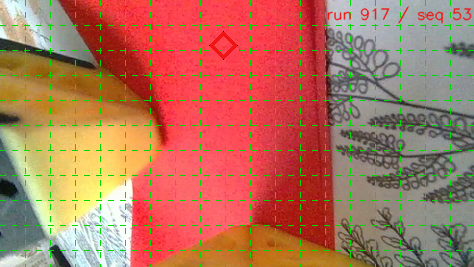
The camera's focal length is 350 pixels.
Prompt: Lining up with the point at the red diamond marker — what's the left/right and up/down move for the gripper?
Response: The move is 0.3 inches to the left and 2.1 inches up.

